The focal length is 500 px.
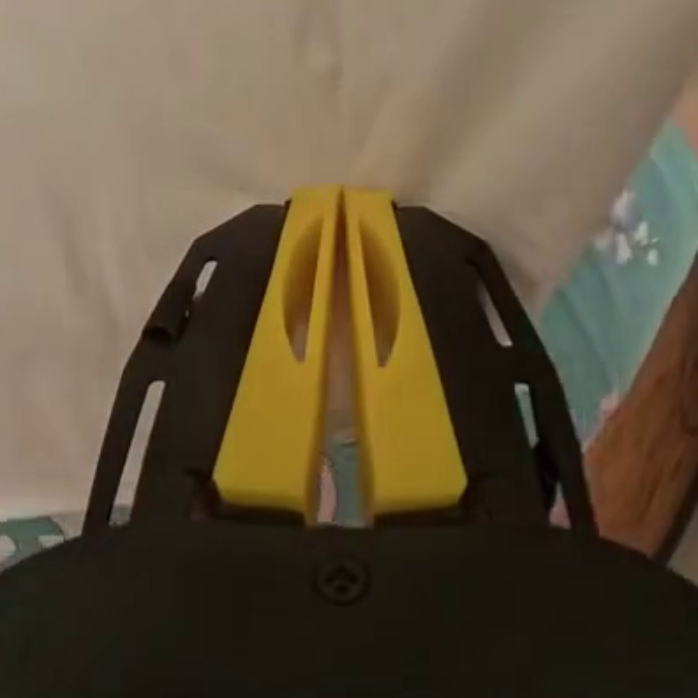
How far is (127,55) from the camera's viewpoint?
16.9 centimetres

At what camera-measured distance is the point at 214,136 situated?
0.633ft

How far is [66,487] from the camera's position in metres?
0.174

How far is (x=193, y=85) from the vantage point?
18.5cm
